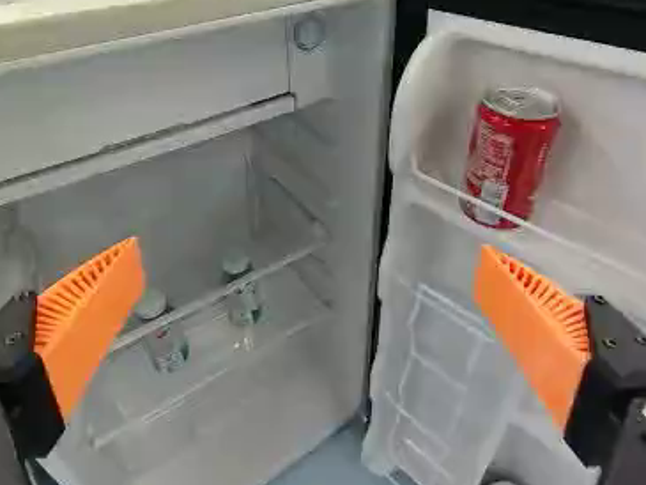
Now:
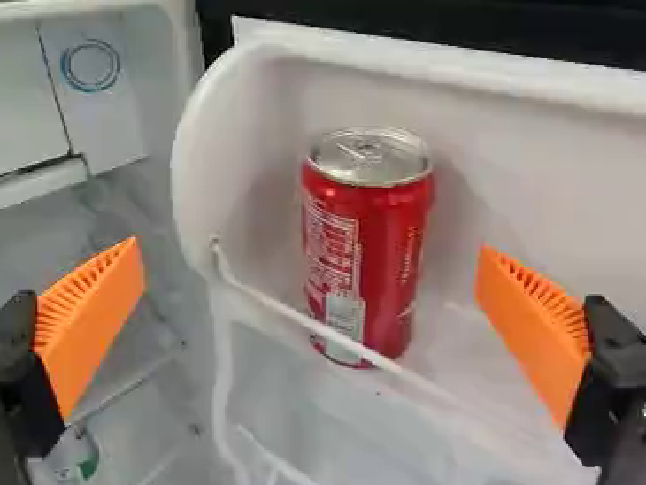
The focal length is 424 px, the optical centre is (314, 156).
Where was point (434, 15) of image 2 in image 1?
[573, 20]
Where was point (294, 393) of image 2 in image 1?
[437, 256]
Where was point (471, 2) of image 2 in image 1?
[598, 15]
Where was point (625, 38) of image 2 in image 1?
out of view
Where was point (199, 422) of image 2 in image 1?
[331, 297]
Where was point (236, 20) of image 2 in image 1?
[431, 12]
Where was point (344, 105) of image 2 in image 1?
[502, 71]
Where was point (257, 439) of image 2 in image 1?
[407, 283]
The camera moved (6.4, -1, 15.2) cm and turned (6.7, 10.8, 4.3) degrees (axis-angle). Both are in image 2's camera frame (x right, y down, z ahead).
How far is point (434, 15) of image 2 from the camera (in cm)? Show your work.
Match in image 1: (573, 20)
Lens distortion: small
With the camera's turn undone = (573, 20) rotated by (-6.7, -10.8, -4.3) degrees = (460, 68)
Disparity in y = 68 − 15 = 53 px
Pixels from centre = 68 − 156 = -88 px
Depth = (focal length × move down − pixels from centre × move ahead) ÷ disparity = (424 × (-1) − (-88) × 15.2) ÷ 53 = (-424 − (-1337.6)) ÷ 53 = 913.6 ÷ 53 = 17.2 cm
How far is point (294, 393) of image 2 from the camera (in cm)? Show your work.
Match in image 1: (437, 256)
Lens distortion: small
With the camera's turn undone = (437, 256) rotated by (-6.7, -10.8, -4.3) degrees = (365, 299)
Disparity in y = 299 − 393 = -94 px
Pixels from centre = 299 − 156 = 143 px
Depth = (focal length × move down − pixels from centre × move ahead) ÷ disparity = (424 × (-1) − 143 × 15.2) ÷ (-94) = (-424 − 2173.6) ÷ (-94) = -2597.6 ÷ (-94) = 27.6 cm
